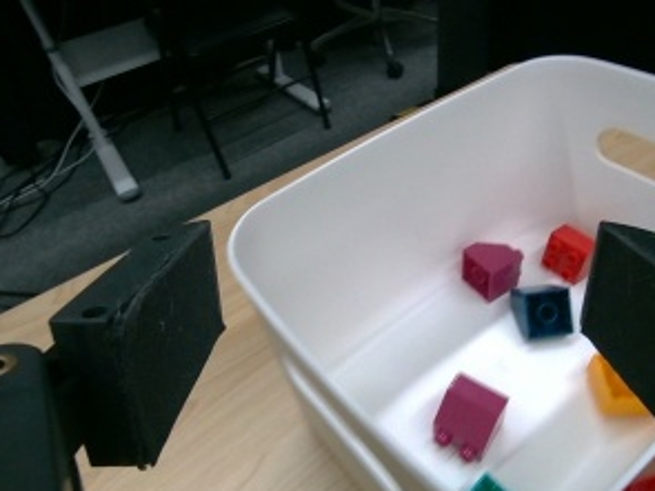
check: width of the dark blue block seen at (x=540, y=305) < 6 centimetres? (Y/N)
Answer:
Y.
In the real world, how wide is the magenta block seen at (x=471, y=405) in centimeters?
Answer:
3.2
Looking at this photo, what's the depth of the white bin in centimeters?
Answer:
33.7
